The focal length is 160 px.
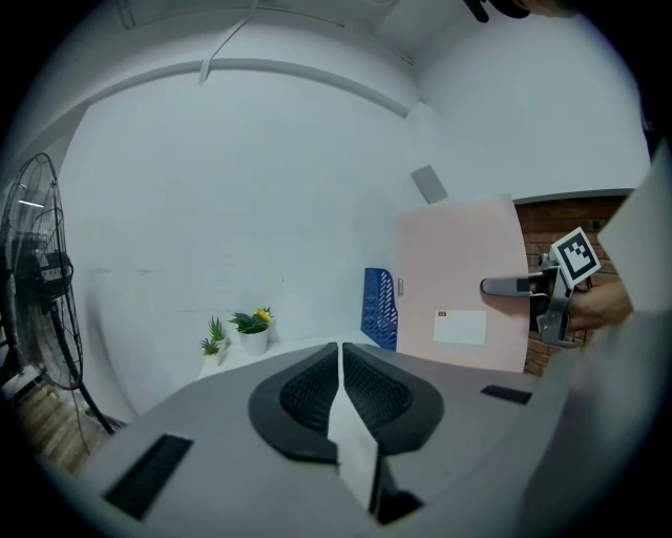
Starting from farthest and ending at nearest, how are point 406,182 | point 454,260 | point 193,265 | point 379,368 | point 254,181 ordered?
point 406,182 > point 254,181 > point 193,265 > point 454,260 > point 379,368

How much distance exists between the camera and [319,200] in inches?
24.22

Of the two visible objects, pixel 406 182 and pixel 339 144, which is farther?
pixel 406 182

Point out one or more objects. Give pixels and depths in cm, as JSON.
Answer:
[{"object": "file holder", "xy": [380, 307], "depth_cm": 60.6}, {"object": "folder", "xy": [461, 283], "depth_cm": 23.6}]

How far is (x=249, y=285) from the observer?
53.2 cm

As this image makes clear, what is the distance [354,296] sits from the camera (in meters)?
0.697

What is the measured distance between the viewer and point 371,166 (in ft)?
2.302

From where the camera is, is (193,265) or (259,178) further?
(259,178)

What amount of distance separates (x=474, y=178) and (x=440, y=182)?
0.188m

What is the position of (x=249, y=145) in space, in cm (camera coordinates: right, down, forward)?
(-34.5, -48.1, 49.0)

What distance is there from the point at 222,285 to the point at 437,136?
1398 millimetres

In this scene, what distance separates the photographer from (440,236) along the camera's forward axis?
265mm

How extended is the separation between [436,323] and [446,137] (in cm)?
110.8

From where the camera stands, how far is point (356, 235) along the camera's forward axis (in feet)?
2.250

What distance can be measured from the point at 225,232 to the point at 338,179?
50.6cm

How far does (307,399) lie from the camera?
0.067 m

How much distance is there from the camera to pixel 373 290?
658 millimetres

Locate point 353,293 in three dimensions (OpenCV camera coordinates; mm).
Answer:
(74, 120, 695)
